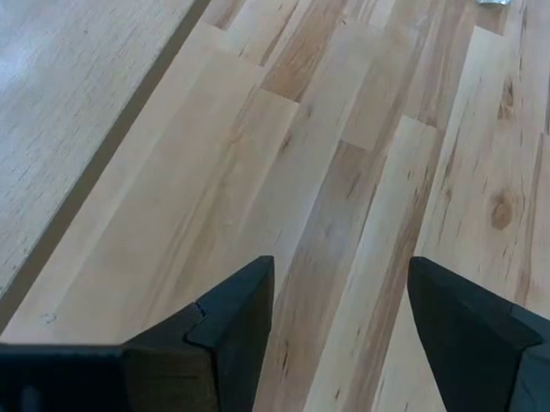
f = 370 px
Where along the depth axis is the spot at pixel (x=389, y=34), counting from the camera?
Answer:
I'd estimate 0.361 metres.
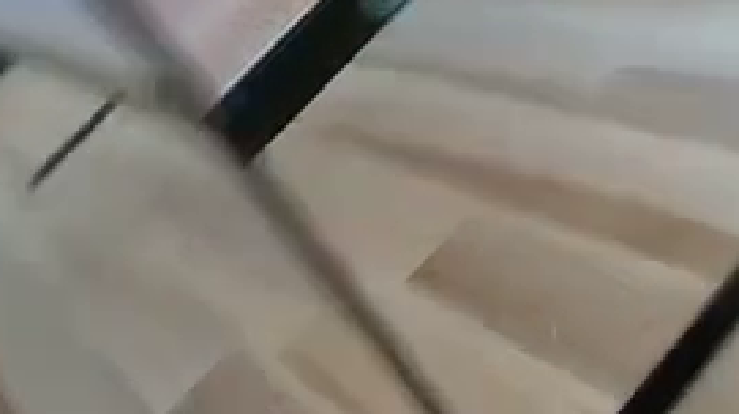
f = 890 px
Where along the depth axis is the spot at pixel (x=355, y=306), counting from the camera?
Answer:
I'd estimate 0.312 metres.
